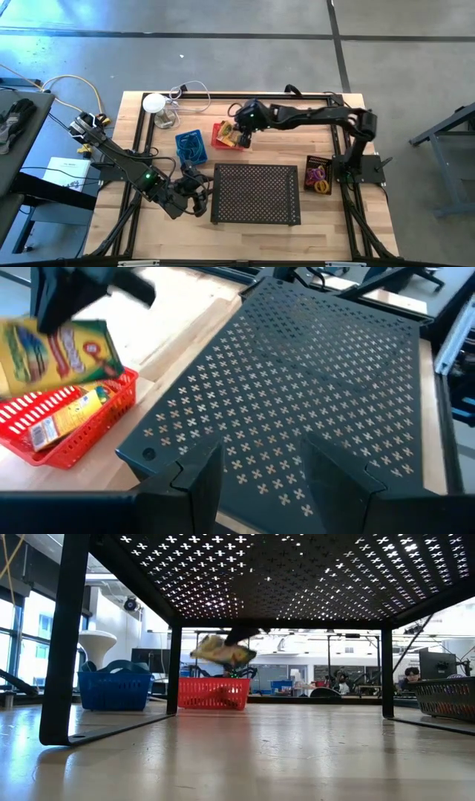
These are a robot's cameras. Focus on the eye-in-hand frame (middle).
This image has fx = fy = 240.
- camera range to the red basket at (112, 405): 0.320 m
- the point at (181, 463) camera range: 0.074 m
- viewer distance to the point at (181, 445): 0.182 m
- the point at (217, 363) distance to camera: 0.239 m
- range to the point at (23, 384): 0.229 m
